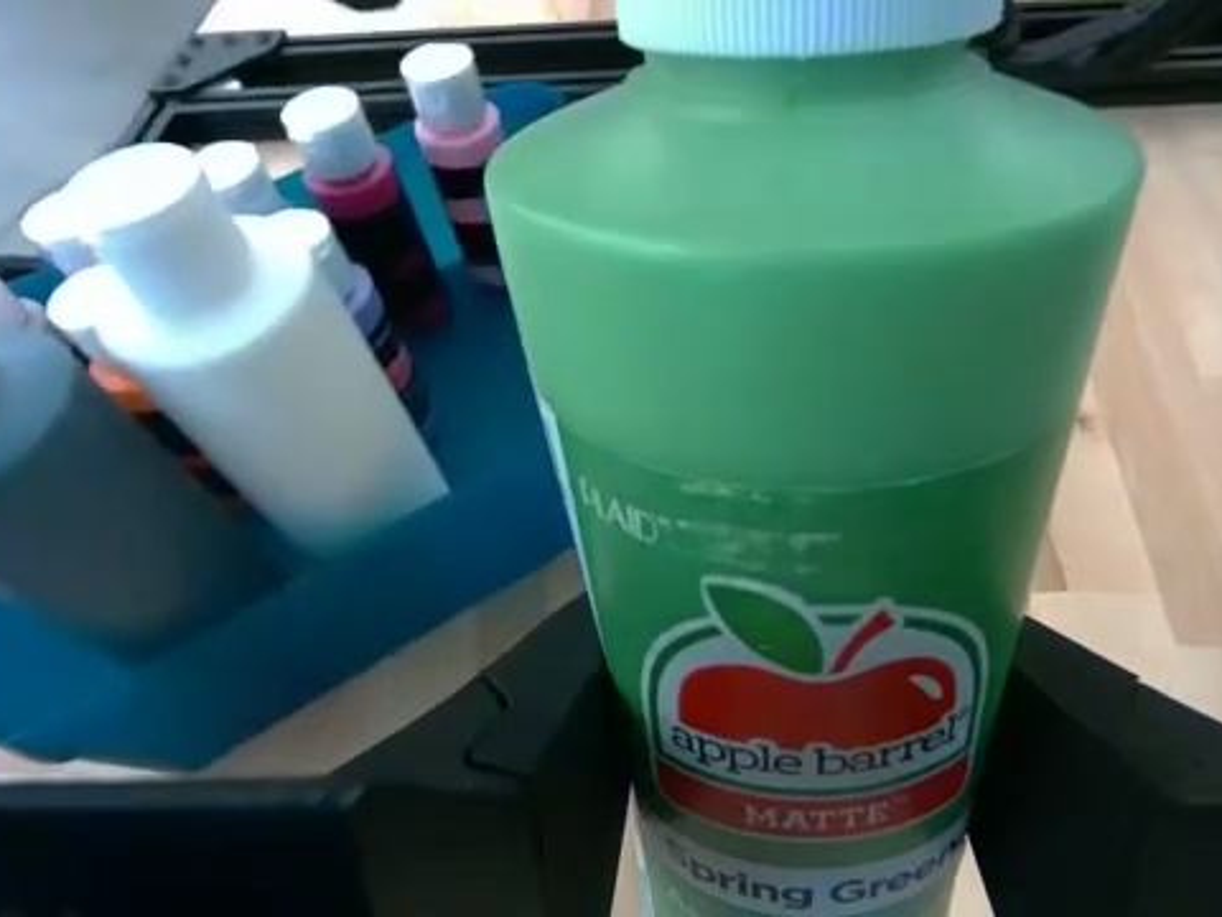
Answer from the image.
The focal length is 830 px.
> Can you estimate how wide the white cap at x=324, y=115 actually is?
about 2.5 cm
